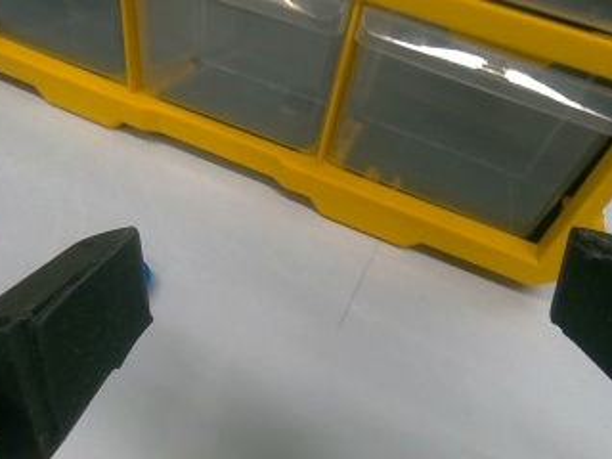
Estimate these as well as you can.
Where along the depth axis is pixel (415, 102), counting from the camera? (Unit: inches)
Approximately 7.5 in.
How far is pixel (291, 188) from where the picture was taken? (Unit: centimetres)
About 23.1 cm.
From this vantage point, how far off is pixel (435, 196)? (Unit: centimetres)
The depth is 21.5 cm.
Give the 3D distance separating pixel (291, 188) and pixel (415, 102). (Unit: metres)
My estimate is 0.080 m.
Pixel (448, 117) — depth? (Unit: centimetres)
Pixel (448, 117) sits about 19.0 cm away.
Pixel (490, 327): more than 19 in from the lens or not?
nope
